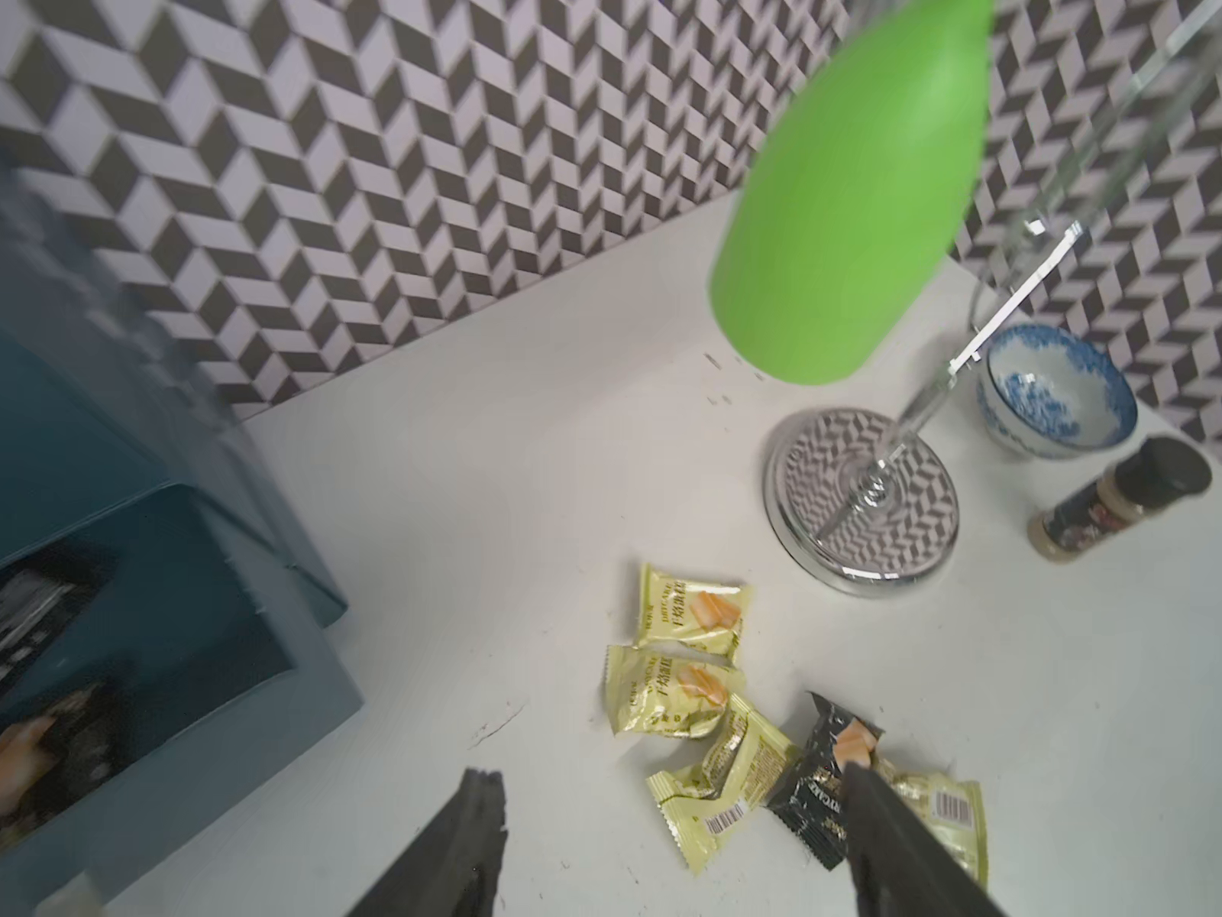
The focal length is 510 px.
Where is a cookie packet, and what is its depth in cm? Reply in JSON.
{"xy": [707, 794], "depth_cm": 28.9}
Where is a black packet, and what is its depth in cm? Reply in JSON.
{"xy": [804, 804], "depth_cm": 28.9}
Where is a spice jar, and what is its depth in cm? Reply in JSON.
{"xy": [1165, 472], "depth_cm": 31.9}
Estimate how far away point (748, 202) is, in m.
0.201
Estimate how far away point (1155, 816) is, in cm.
32.5
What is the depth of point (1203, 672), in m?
0.374
